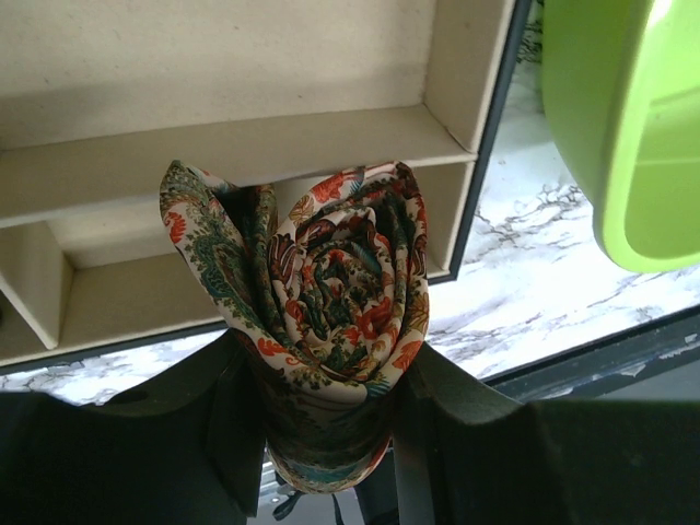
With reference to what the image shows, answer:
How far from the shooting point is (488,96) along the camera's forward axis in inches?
5.50

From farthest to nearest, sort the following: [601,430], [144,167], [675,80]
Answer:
[675,80] → [144,167] → [601,430]

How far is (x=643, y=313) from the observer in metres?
0.41

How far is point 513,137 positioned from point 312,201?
0.14 metres

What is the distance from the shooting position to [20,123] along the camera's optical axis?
142 millimetres

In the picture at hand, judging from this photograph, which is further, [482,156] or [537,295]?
[537,295]

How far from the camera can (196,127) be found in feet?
0.52

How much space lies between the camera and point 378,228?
0.12 metres

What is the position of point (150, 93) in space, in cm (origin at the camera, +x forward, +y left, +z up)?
(14.9, 7.1, 6.1)

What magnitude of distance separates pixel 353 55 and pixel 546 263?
0.686ft

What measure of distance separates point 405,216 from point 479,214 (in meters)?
0.14

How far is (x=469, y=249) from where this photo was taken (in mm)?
265

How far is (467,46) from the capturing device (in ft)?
0.47

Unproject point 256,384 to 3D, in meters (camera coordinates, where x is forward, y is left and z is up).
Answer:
(0.103, 0.023, -0.028)

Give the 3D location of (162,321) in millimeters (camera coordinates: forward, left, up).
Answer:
(171, 76, -21)

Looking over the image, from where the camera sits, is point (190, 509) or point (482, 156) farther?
point (482, 156)

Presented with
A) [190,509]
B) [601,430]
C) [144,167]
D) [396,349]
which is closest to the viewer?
[601,430]

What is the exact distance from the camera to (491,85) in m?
0.14

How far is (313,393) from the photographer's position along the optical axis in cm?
8.8

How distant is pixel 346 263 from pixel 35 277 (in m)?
0.12

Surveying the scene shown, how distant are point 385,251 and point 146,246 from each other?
0.13m

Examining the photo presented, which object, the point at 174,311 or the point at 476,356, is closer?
the point at 174,311

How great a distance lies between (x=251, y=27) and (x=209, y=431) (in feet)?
0.43
